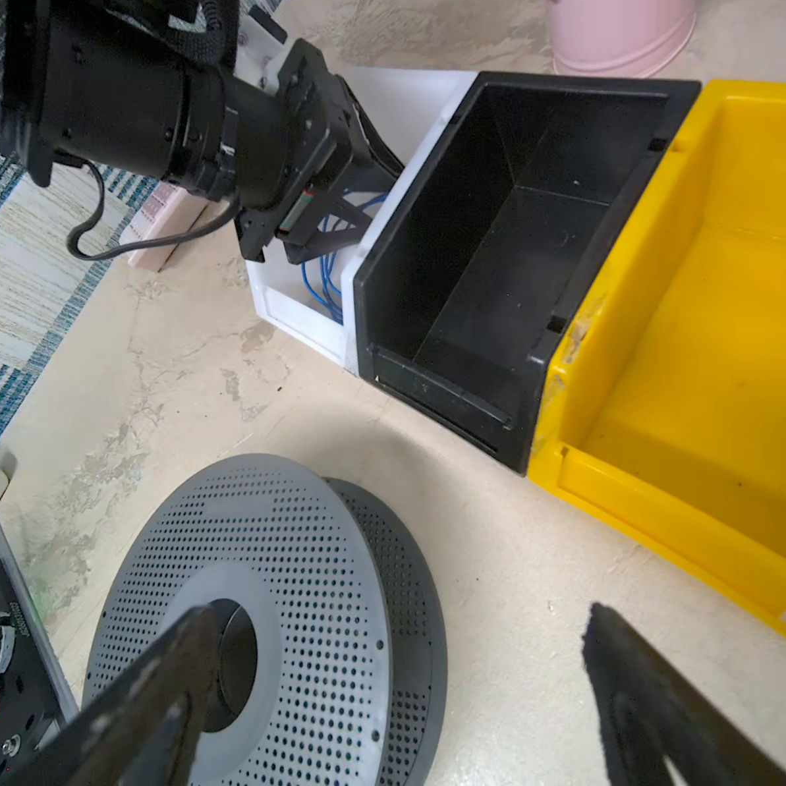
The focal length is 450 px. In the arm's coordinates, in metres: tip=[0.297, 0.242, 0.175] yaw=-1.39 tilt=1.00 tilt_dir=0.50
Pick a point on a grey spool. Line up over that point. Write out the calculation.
Grey spool: at (277, 540)
Spot straight below the gripper: (535, 627)
Gap right in the image ≈ -0.115 m
Gap up in the image ≈ 0.039 m
Image right, in the arm's axes = (cos(yaw), sin(yaw)) = (cos(-1.39), sin(-1.39)) = (0.180, -0.984)
Image up, in the arm's axes = (-sin(yaw), cos(yaw)) = (0.984, 0.180)
Move = gap right * image right + gap up * image up = -0.115 * (0.180, -0.984) + 0.039 * (0.984, 0.180) = (0.018, 0.120) m
Target = tip + move = (0.297, 0.242) + (0.018, 0.120) = (0.315, 0.362) m
Length of the move = sqrt(0.018^2 + 0.120^2) = 0.121 m
Lined up before moving (within 0.02 m)? 0.121 >= 0.02, so no
